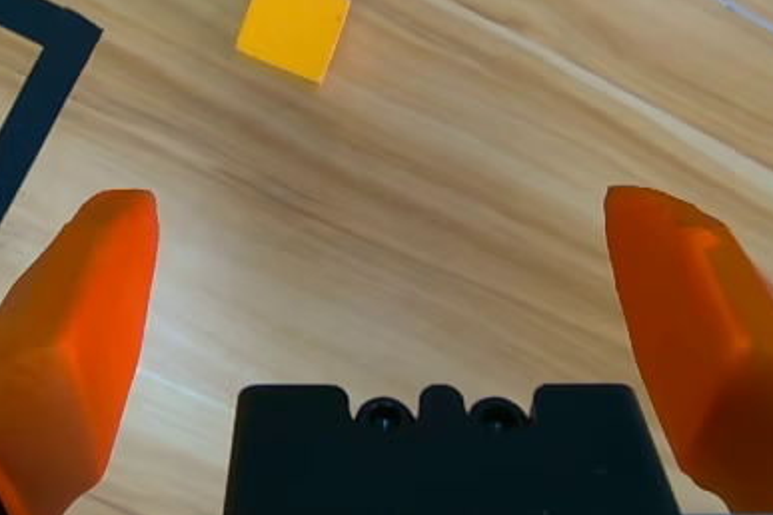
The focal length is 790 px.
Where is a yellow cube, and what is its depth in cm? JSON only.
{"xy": [296, 16], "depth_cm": 32.6}
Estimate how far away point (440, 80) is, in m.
0.375
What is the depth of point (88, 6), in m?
0.355
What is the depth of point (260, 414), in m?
0.080
